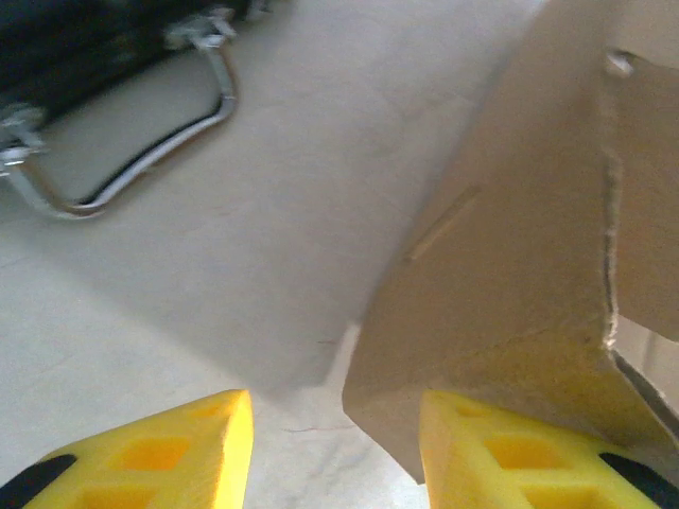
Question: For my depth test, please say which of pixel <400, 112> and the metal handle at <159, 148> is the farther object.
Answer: pixel <400, 112>

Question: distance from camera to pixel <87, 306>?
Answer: 16.2cm

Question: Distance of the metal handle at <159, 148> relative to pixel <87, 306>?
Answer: 7.5cm

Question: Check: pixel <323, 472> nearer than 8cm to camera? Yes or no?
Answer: no

